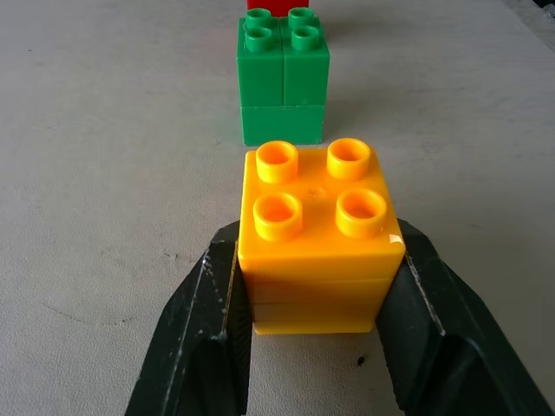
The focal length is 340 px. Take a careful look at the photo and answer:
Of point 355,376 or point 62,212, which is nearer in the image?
point 355,376

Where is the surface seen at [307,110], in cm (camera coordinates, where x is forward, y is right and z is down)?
(13.9, 1.2, -4.0)

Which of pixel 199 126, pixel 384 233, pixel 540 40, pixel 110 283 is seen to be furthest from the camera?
pixel 540 40

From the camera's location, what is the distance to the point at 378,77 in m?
0.178

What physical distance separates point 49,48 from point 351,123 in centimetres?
18.7

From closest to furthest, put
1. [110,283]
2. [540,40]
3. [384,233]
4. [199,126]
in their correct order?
[384,233] → [110,283] → [199,126] → [540,40]

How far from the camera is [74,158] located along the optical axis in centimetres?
14.2

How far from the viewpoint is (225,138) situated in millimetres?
150

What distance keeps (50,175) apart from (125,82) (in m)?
0.069

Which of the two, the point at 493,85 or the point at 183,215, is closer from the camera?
the point at 183,215

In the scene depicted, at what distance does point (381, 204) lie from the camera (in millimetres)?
70

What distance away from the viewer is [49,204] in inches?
4.97

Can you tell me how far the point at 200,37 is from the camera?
20.9 cm

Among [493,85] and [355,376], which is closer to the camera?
[355,376]

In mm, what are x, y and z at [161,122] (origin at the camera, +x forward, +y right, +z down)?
(156, -53, -40)

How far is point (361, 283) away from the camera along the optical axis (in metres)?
0.074

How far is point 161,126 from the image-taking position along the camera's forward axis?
154 mm

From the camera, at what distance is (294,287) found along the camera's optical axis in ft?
0.247

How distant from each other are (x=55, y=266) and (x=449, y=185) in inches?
5.59

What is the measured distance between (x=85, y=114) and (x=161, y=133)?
0.140 feet

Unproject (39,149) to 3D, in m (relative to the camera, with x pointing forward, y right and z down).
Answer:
(0.146, -0.103, -0.026)

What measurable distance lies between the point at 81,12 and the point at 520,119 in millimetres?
277

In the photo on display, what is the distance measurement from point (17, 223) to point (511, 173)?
18.7 centimetres
